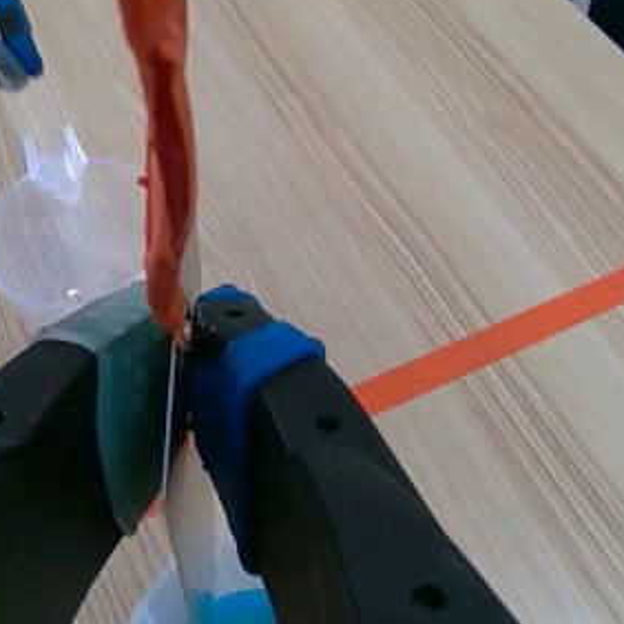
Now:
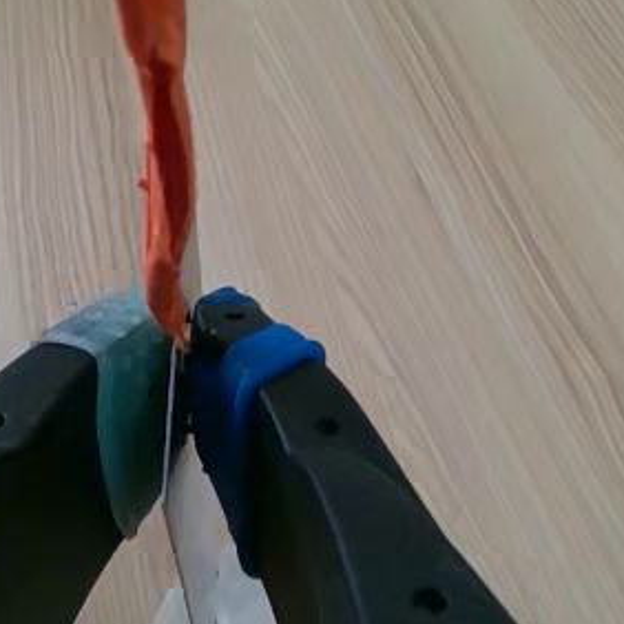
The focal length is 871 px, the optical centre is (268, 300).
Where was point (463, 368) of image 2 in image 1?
[208, 119]
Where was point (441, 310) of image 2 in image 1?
[192, 87]
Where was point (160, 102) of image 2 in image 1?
on the gripper
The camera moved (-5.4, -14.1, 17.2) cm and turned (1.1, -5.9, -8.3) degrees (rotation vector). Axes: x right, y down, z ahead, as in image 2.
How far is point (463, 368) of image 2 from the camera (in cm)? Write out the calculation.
In image 1: (208, 119)
Lens distortion: small
Without the rotation = (208, 119) rotated by (-1.1, 5.9, 8.3) degrees = (323, 136)
Shift in y = 136 - 368 = -232 px
Pixels from centre = 136 - 300 = -164 px
Depth = (focal length * move down - pixels from centre * move ahead) / shift = (871 * (-14.1) - (-164) * 17.2) / (-232) = (-12281.1 - (-2820.8)) / (-232) = -9460.3 / (-232) = 40.8 cm
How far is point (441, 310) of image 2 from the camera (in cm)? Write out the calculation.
In image 1: (192, 87)
Lens distortion: small
Without the rotation = (192, 87) rotated by (-1.1, 5.9, 8.3) degrees = (312, 103)
Shift in y = 103 - 310 = -207 px
Pixels from centre = 103 - 300 = -197 px
Depth = (focal length * move down - pixels from centre * move ahead) / shift = (871 * (-14.1) - (-197) * 17.2) / (-207) = (-12281.1 - (-3388.4)) / (-207) = -8892.7 / (-207) = 43.0 cm
